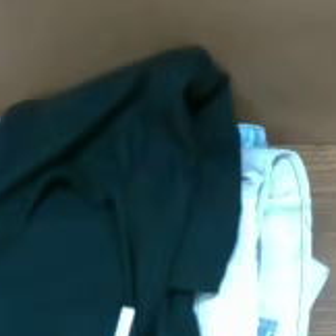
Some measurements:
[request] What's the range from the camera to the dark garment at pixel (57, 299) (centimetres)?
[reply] 40.6 centimetres
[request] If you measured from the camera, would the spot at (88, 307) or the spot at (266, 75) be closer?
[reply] the spot at (88, 307)
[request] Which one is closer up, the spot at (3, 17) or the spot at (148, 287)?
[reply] the spot at (148, 287)
